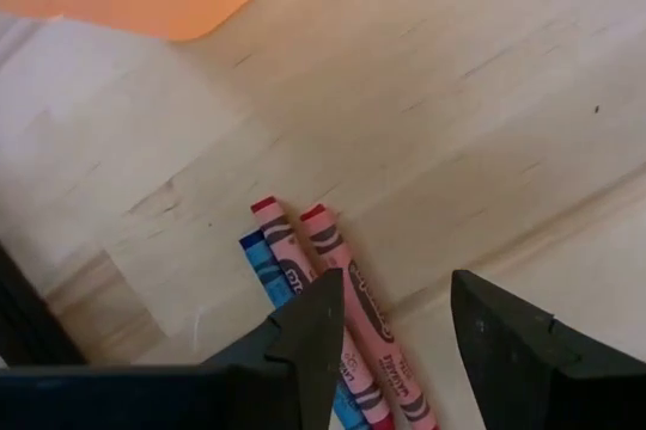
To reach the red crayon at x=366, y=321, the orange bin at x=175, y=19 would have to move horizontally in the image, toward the right.
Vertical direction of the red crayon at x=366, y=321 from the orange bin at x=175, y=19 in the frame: down
